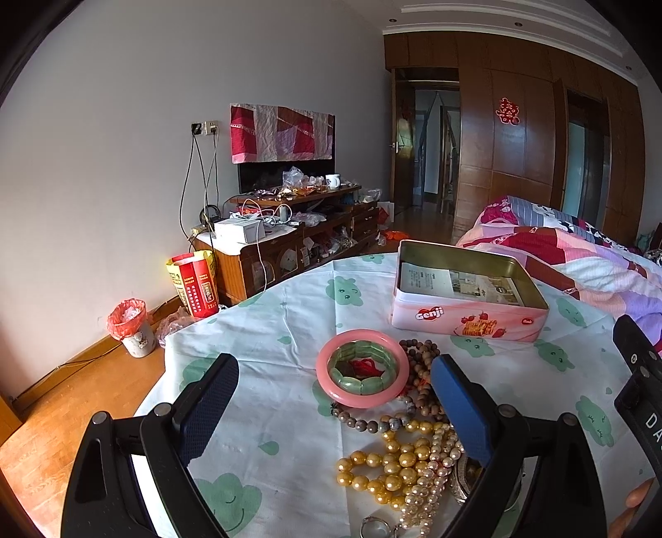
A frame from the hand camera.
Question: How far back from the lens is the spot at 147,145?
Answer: It's 89.1 centimetres away.

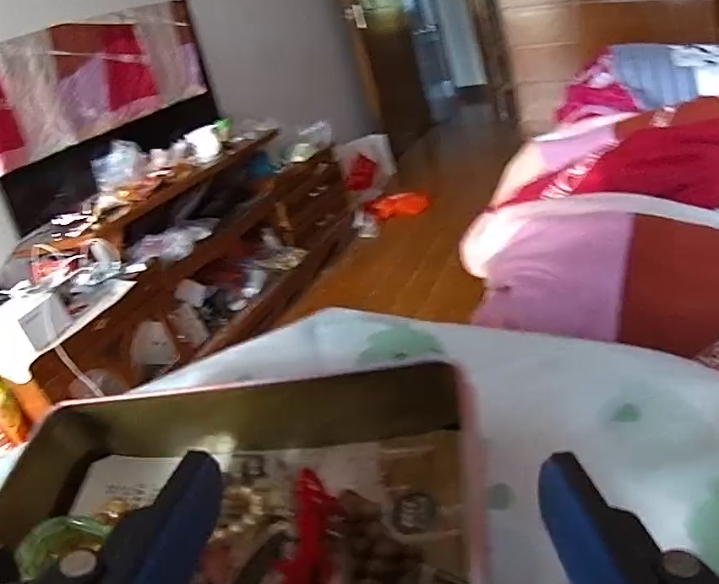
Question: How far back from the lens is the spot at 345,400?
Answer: It's 20.3 centimetres away.

